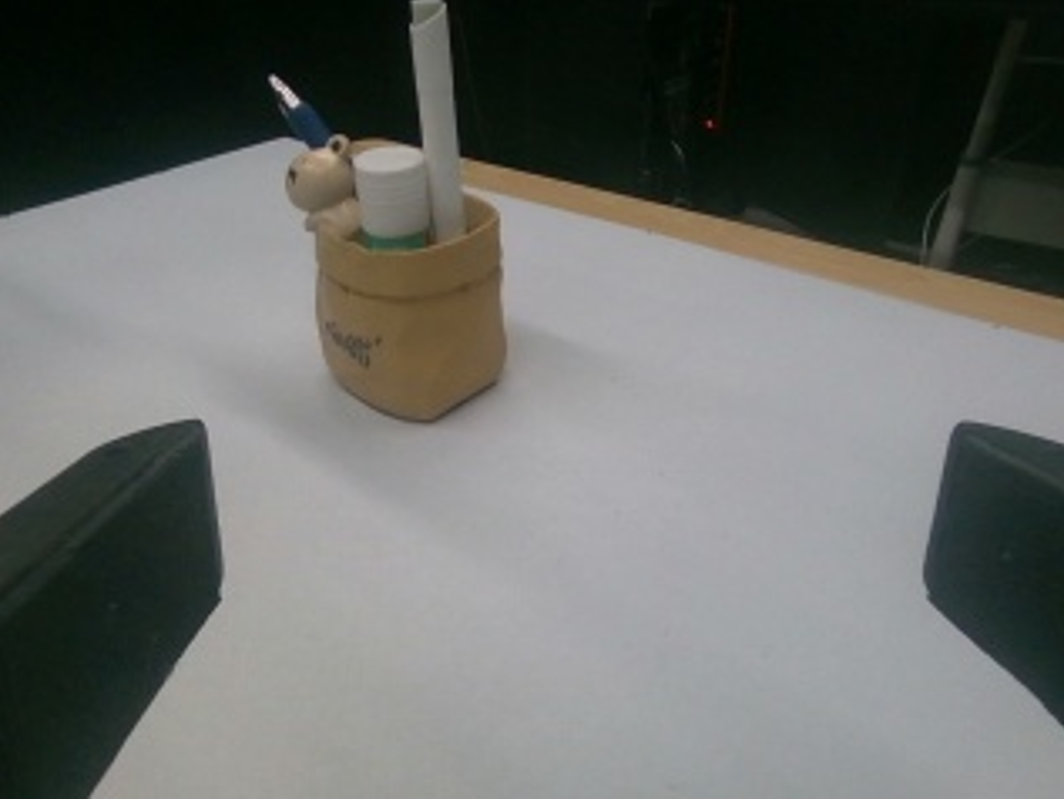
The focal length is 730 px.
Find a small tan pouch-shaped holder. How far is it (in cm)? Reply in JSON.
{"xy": [407, 303], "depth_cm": 27.4}
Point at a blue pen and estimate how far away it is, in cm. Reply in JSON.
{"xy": [303, 122], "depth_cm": 29.8}
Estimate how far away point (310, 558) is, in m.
0.245
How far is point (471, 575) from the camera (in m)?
0.236
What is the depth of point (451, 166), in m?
0.264
